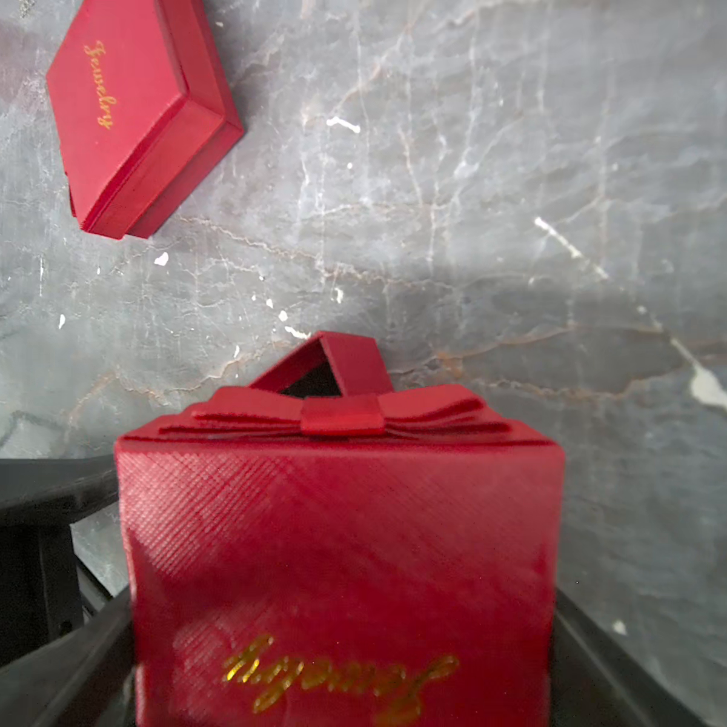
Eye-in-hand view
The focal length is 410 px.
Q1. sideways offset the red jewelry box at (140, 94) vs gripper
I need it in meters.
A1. Left: 0.078 meters.

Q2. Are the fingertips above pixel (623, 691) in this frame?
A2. Yes.

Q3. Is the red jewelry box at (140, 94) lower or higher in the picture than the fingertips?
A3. Higher.

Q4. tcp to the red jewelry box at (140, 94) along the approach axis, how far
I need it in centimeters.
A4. About 12.1 centimeters.

